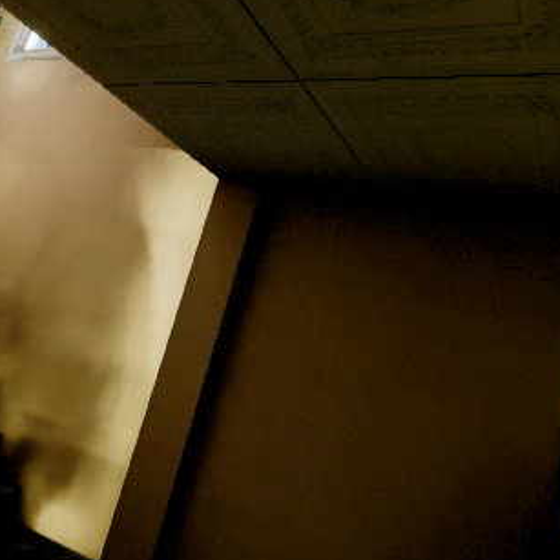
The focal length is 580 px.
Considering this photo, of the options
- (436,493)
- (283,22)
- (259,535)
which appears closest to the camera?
(283,22)

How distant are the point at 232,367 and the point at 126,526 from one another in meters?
0.93

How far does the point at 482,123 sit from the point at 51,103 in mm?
3453

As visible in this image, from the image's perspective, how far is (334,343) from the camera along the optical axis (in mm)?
2778

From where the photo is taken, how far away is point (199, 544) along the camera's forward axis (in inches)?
110

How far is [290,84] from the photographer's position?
2.10 metres

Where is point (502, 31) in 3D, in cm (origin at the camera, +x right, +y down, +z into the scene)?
(60, -67, 152)

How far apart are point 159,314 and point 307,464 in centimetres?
121

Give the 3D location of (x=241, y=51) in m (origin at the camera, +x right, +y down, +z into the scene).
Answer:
(-0.13, -0.78, 1.99)

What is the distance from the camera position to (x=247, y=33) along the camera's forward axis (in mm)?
1871

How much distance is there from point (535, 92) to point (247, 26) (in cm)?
92

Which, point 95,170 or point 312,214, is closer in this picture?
point 312,214

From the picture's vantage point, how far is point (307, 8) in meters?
1.66

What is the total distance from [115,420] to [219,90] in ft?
6.22

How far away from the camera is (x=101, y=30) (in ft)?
6.92

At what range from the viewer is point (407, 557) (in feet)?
7.75

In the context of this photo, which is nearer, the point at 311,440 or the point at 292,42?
the point at 292,42

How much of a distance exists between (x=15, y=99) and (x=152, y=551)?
3.51 m

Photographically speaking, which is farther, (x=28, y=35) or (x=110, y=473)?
(x=28, y=35)

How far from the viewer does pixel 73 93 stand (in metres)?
4.29

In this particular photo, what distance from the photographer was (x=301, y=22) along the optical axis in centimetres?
173

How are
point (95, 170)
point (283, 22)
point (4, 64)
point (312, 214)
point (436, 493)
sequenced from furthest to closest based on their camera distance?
point (4, 64)
point (95, 170)
point (312, 214)
point (436, 493)
point (283, 22)

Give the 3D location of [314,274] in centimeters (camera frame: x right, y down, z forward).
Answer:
(18, -3, 294)
